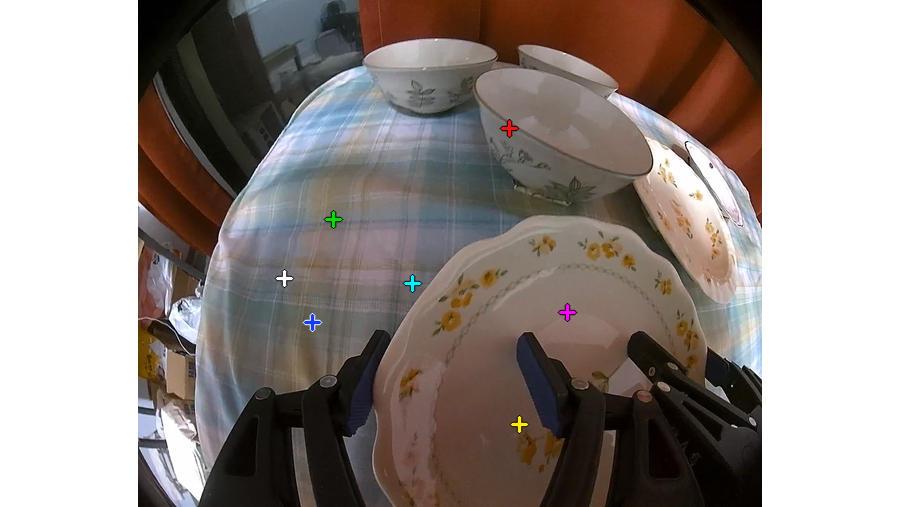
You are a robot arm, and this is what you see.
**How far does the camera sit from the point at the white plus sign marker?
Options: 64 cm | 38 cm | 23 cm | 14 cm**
14 cm

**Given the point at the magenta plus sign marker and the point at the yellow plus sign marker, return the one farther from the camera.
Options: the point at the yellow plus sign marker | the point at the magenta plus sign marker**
the point at the magenta plus sign marker

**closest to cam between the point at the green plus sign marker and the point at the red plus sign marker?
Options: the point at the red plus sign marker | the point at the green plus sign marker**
the point at the red plus sign marker

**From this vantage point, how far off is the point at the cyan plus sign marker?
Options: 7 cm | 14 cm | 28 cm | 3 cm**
14 cm

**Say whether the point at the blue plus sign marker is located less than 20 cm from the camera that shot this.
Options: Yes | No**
Yes

